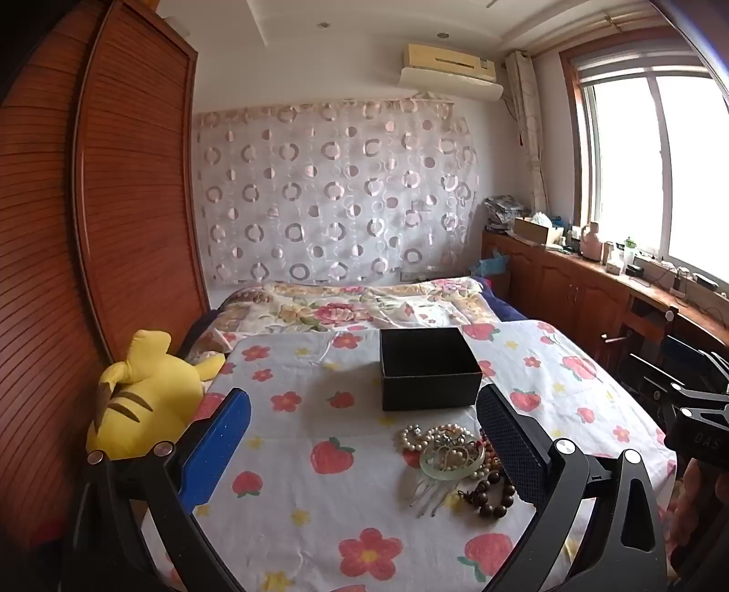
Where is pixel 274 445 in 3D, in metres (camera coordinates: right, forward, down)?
(-0.108, 0.295, 0.162)

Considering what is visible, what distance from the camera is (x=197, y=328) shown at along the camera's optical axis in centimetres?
109.1

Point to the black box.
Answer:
[430, 369]

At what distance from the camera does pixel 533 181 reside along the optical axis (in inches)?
70.03

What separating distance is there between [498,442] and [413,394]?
0.253 meters

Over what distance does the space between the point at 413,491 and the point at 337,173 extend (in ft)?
6.971

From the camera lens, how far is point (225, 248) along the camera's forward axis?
6.731ft

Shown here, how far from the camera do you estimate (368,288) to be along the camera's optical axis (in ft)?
5.220

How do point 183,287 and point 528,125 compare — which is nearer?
point 183,287

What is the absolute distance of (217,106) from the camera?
5.189ft

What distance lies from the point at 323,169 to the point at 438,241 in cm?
109.6

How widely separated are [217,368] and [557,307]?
1.796m

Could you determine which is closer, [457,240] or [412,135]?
[412,135]

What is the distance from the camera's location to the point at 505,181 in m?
2.105

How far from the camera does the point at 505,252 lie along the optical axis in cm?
196.4

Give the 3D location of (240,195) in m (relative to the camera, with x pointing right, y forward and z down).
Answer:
(-0.964, 1.909, -0.894)

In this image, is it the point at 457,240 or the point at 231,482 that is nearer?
the point at 231,482

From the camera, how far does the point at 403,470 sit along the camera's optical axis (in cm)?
26.3
